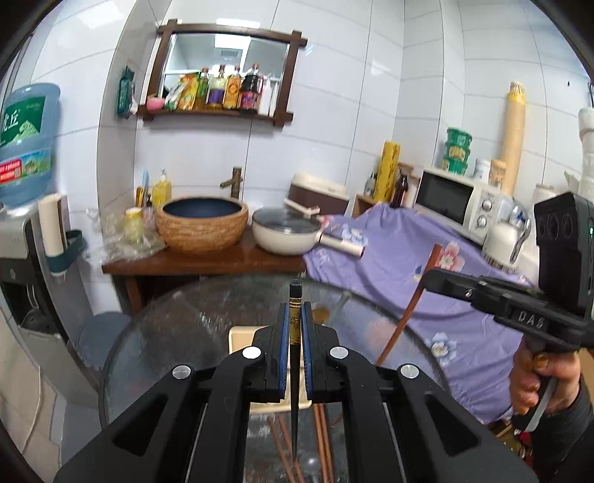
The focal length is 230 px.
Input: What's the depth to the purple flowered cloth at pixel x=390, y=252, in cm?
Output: 95.2 cm
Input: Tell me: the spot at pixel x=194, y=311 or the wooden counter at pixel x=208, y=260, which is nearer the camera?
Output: The spot at pixel x=194, y=311
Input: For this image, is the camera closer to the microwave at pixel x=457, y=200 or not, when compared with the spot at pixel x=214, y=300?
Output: No
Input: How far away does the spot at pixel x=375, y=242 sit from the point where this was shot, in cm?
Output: 98.9 cm
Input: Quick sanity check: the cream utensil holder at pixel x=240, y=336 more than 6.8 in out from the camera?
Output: Yes
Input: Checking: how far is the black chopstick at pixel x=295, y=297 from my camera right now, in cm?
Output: 12.7 cm
